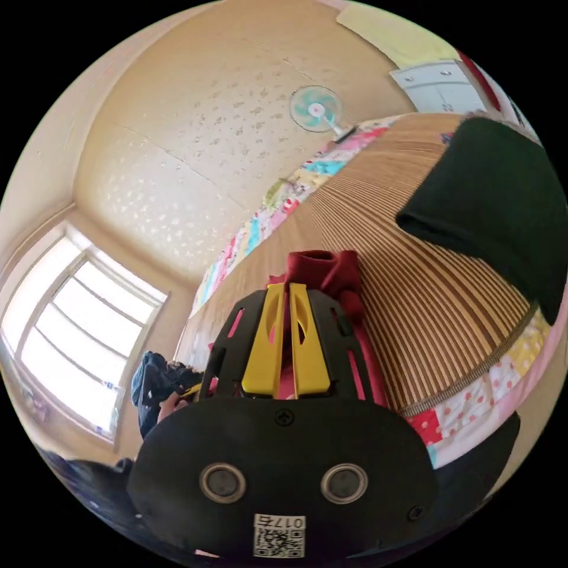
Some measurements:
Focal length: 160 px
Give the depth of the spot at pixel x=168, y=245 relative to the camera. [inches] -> 79.8 inches.
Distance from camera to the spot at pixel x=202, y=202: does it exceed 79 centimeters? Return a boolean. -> True
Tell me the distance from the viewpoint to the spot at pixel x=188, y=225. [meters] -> 1.874 meters.
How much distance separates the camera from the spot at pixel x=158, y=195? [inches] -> 59.7 inches.
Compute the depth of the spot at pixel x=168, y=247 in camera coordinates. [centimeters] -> 204.5 centimeters.
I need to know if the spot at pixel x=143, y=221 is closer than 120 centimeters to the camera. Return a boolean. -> False
